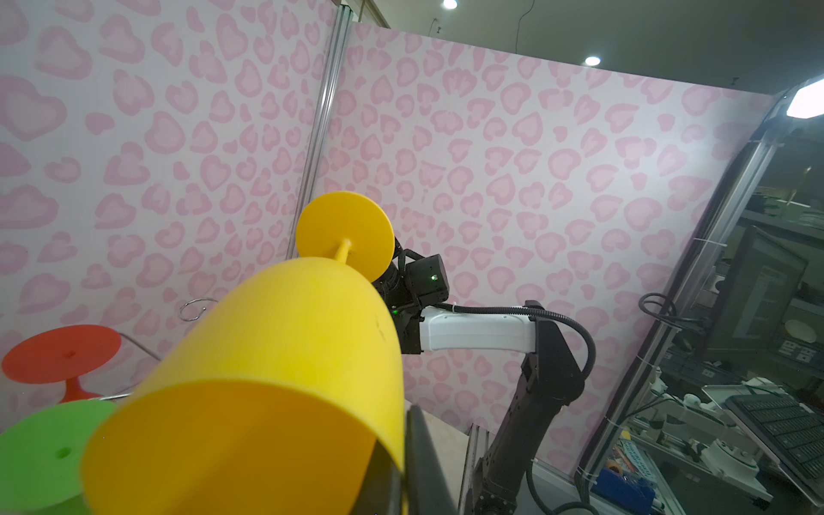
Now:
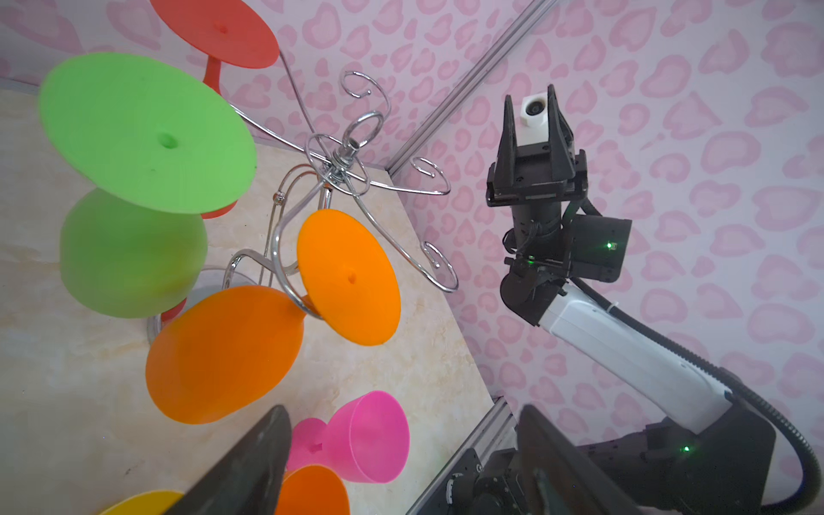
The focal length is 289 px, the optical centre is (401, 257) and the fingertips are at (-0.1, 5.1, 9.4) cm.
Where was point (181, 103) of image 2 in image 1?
[56, 425]
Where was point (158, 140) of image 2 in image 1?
[56, 456]
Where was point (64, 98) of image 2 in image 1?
out of view
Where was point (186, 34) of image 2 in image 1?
[41, 379]
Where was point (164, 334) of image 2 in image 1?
out of view
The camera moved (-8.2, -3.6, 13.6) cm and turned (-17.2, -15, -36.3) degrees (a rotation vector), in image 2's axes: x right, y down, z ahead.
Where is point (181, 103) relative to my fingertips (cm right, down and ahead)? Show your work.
Match in image 1: (56, 425)
Lens distortion: small, but non-square pixels can throw off triangulation
Depth by eye ≈ 14.3 cm
Right of the camera ≈ -10.9 cm
Down from the camera ≈ -7.2 cm
From the fingertips = (right, down, depth) - fingertips = (-10.9, -7.2, 14.3) - (-0.1, 5.1, 9.4) = (-10.8, -12.3, 4.9) cm
Between the fingers? no
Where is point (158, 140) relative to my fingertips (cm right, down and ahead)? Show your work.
Match in image 1: (56, 456)
Lens distortion: small, but non-square pixels can throw off triangulation
Depth by eye ≈ 13.3 cm
Right of the camera ≈ -11.2 cm
Down from the camera ≈ -5.1 cm
From the fingertips = (right, down, depth) - fingertips = (-11.2, -5.1, 13.3) - (-0.1, 5.1, 9.4) = (-11.1, -10.2, 3.9) cm
Between the fingers? no
